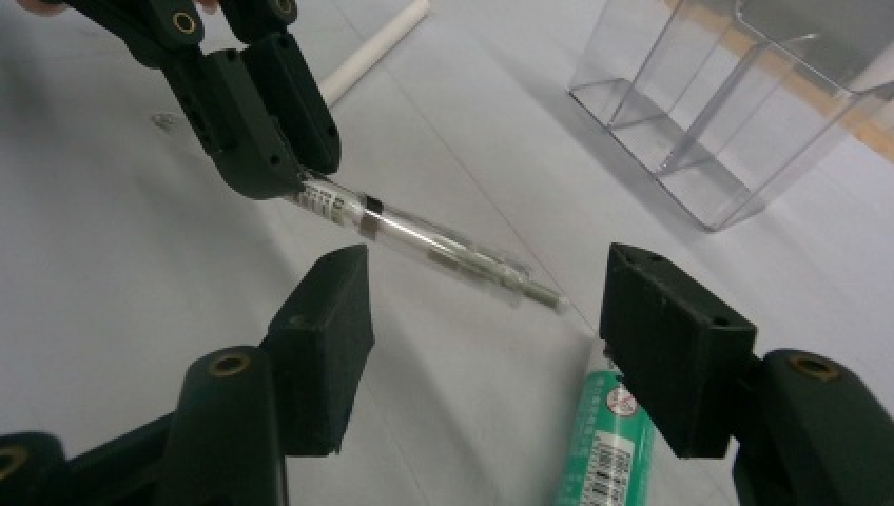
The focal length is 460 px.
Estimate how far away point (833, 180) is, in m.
0.29
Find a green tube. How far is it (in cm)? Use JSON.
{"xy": [604, 448], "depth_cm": 13.6}
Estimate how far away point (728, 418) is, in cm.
7.2
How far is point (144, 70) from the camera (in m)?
0.23
